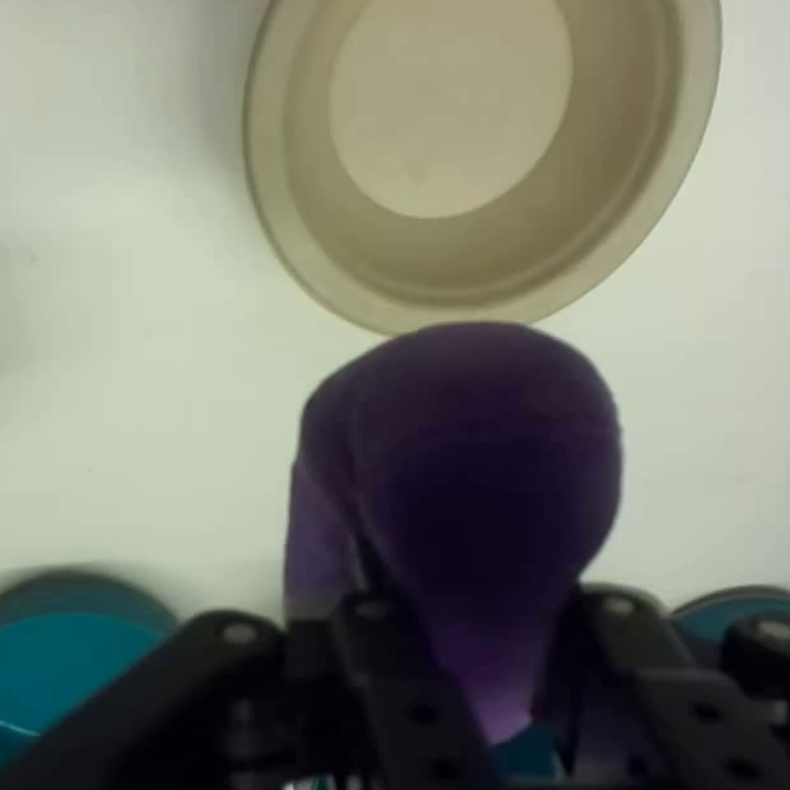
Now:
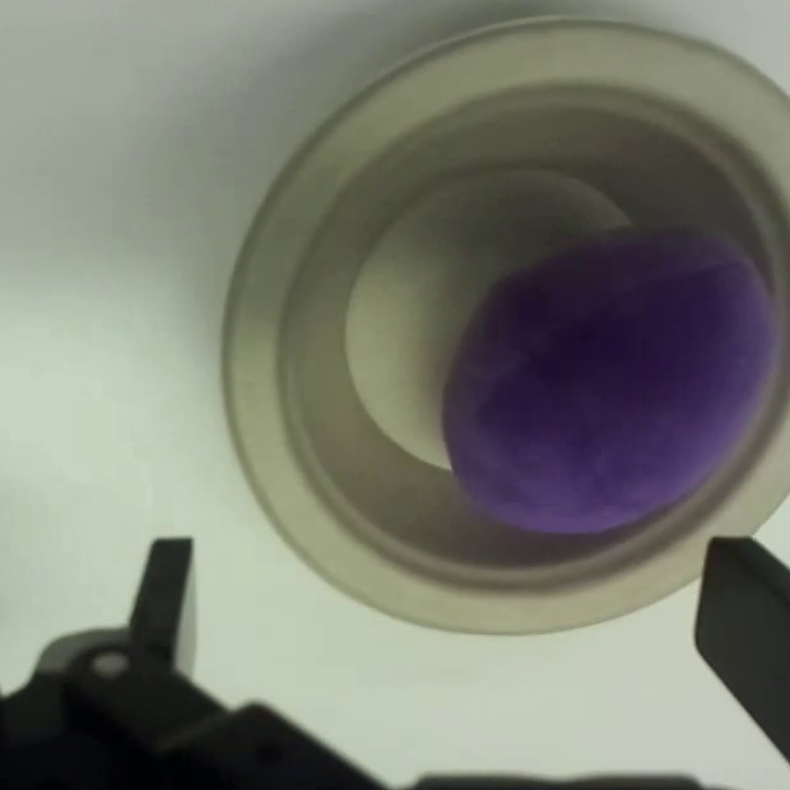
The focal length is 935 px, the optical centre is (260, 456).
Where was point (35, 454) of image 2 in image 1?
[69, 208]
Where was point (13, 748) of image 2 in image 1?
on the gripper
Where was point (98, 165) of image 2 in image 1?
out of view
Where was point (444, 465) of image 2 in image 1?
[407, 213]
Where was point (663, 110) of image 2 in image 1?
out of view
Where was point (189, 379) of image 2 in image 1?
[198, 141]
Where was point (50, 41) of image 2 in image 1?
out of view
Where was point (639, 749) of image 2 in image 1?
hidden
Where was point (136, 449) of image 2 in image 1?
[154, 203]
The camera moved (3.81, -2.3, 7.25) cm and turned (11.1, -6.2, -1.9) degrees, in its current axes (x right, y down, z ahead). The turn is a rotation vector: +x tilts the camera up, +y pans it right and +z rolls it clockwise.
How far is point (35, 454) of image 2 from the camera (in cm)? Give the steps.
Same point in image 1: (69, 208)
Lens distortion: small
Without the rotation = (69, 208) rotated by (-11.1, 6.2, 1.9) degrees = (182, 393)
Parallax in x = 182 − 35 = 147 px
Pixels from centre = 182 − 260 = -78 px
Depth = (focal length × move right − pixels from centre × move ahead) / parallax = (935 × 3.81 − (-78) × 7.25) / 147 = (3562.35 − (-565.5)) / 147 = 4127.85 / 147 = 28.1 cm
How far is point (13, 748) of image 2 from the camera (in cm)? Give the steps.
Same point in image 1: it moves with the camera, so can't triangulate
Depth ≈ 11.0 cm
